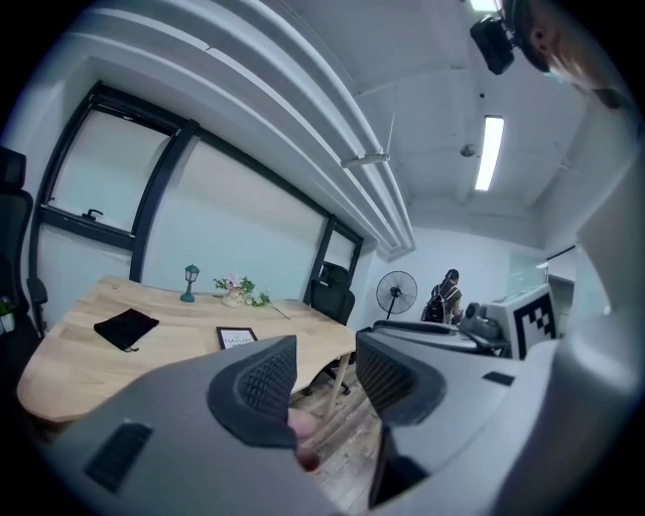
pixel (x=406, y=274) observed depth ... 2.41 m
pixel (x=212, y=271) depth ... 1.04 m
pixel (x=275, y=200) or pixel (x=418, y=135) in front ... pixel (x=275, y=200)
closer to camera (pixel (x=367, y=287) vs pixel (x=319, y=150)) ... pixel (x=319, y=150)
